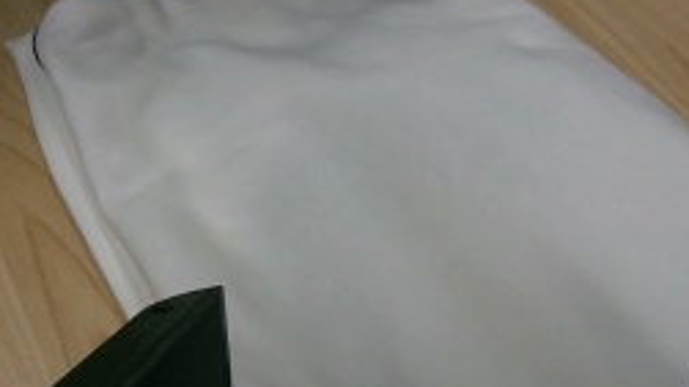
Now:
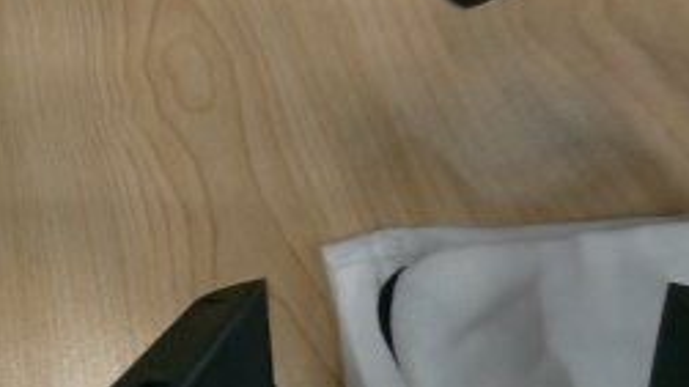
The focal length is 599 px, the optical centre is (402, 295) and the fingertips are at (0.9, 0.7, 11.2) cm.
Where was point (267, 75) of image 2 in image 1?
out of view
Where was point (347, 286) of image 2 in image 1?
[20, 54]
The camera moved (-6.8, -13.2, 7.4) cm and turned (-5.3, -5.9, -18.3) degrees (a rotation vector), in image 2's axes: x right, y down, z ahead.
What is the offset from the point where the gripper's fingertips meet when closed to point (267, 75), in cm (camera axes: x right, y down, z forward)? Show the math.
Match in image 1: out of view, so can't triangulate
Estimated depth ≈ 16.0 cm
Right of the camera = (x - centre x) · depth / focal length = (267 - 402) · 16.0 / 599 = -3.6 cm
Down from the camera = (y - centre y) · depth / focal length = (75 - 295) · 16.0 / 599 = -5.9 cm
From the fingertips = (right, down, depth) - fingertips = (-3.6, -5.9, 16.0) - (0.9, 0.7, 11.2) = (-4.5, -6.6, 4.8) cm
Between the fingers? no
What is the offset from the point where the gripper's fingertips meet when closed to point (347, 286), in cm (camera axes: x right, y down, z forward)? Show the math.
Match in image 1: (20, 54)
Lens distortion: small
Corrected for the turn = (20, 54) rotated by (5.3, 5.9, 18.3) degrees = (185, -98)
Parallax in y = -98 - 286 = -384 px
Pixels from centre = -98 - 295 = -393 px
Depth = (focal length · move down - pixels from centre · move ahead) / parallax = (599 · (-13.2) - (-393) · 7.4) / (-384) = (-7906.8 - (-2908.2)) / (-384) = -4998.6 / (-384) = 13.0 cm
Right of the camera = (x - centre x) · depth / focal length = (347 - 402) · 13.0 / 599 = -1.2 cm
Down from the camera = (y - centre y) · depth / focal length = (286 - 295) · 13.0 / 599 = -0.2 cm
From the fingertips = (right, down, depth) - fingertips = (-1.2, -0.2, 13.0) - (0.9, 0.7, 11.2) = (-2.1, -0.9, 1.8) cm
Between the fingers? no
